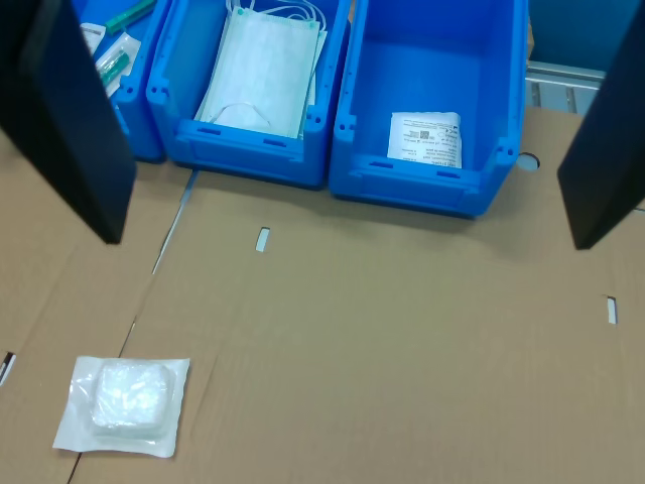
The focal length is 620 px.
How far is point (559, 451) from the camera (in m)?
0.47
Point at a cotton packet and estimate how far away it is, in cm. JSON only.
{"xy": [123, 402], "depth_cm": 44.5}
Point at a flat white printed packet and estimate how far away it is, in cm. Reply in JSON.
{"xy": [426, 138], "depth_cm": 60.2}
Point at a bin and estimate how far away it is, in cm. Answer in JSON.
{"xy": [403, 186], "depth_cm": 55.8}
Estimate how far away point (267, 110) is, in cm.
62.0
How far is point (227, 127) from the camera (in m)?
0.56
